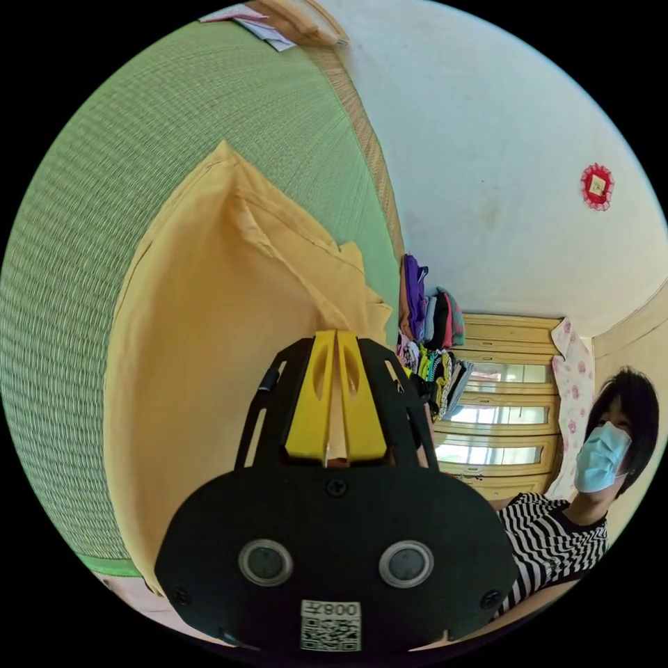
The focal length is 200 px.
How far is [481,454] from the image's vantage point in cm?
163.3

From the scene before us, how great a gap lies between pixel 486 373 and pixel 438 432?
86.9 cm

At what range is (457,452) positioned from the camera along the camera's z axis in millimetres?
1740

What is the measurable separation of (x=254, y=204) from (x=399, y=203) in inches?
43.72

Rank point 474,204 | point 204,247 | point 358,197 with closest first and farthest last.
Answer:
point 204,247 → point 358,197 → point 474,204

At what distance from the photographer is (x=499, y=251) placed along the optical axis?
103.9 cm

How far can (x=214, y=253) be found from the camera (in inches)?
5.14

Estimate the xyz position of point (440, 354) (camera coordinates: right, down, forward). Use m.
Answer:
(0.625, 0.084, 1.082)

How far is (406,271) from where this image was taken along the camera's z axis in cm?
109.3

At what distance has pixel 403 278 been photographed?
1.097 metres

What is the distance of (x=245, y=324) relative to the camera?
0.174 meters

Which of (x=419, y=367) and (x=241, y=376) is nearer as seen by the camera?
(x=241, y=376)

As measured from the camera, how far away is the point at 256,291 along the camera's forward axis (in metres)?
0.184

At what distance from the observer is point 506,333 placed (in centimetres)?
176.9

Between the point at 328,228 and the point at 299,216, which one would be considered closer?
the point at 299,216

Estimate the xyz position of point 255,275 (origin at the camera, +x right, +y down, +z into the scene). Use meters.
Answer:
(-0.080, -0.064, 0.180)

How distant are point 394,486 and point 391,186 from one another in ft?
3.782

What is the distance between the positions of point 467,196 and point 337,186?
94.2cm

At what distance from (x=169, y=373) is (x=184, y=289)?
0.200 ft

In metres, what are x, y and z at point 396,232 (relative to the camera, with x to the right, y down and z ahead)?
(0.325, -0.586, 0.941)

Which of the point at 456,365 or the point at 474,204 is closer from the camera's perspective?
the point at 474,204

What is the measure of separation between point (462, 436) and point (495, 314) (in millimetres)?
1487

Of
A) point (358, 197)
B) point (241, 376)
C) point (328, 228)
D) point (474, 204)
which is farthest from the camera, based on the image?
point (474, 204)
